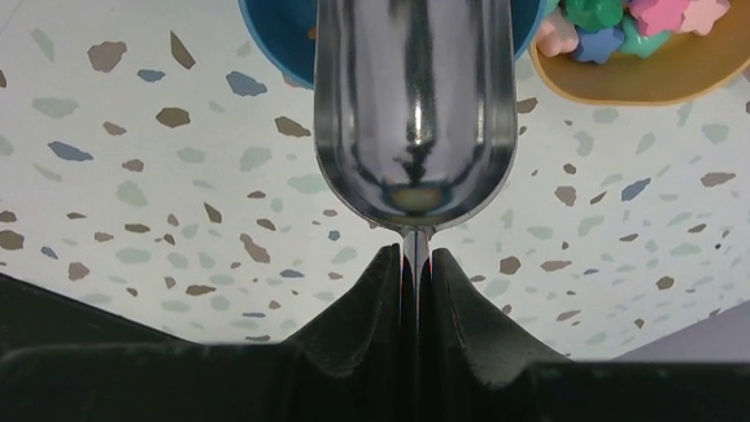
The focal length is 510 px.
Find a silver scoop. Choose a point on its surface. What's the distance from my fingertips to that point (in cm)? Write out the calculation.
Where the fingertips would meet: pixel (416, 254), depth ≈ 14.9 cm
Silver scoop: pixel (415, 120), depth ≈ 11.2 cm
Forward = object depth - fingertip depth = 11.2 - 14.9 = -3.7 cm
Right of the fingertips ≈ 0.0 cm
Down from the fingertips ≈ -3.4 cm
Total distance = sqrt(forward^2 + right^2 + down^2) = sqrt((-3.7)^2 + 0.0^2 + (-3.4)^2) = 5.0 cm
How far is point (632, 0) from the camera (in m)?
0.212
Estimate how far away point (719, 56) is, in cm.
21.9
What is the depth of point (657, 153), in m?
0.302
